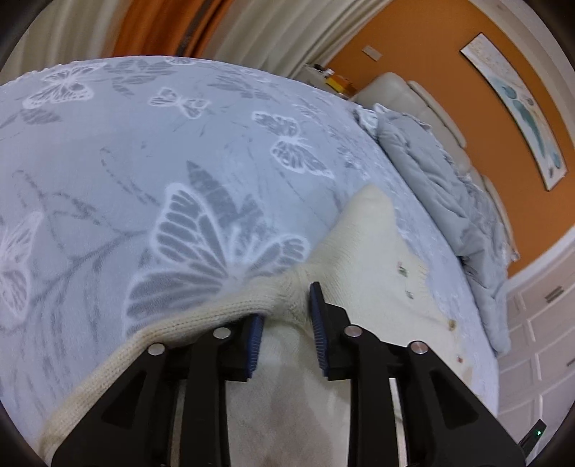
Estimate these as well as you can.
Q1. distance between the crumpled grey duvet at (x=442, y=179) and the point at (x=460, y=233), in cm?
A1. 25.1 centimeters.

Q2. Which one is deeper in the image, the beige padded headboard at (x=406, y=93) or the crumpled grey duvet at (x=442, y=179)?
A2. The beige padded headboard.

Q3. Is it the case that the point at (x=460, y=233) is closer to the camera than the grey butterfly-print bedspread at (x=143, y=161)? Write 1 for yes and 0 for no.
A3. 0

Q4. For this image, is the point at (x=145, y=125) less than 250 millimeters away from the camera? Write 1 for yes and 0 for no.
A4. 1

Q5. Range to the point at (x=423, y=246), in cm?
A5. 41.9 centimeters.

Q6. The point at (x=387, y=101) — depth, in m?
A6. 1.183 meters.

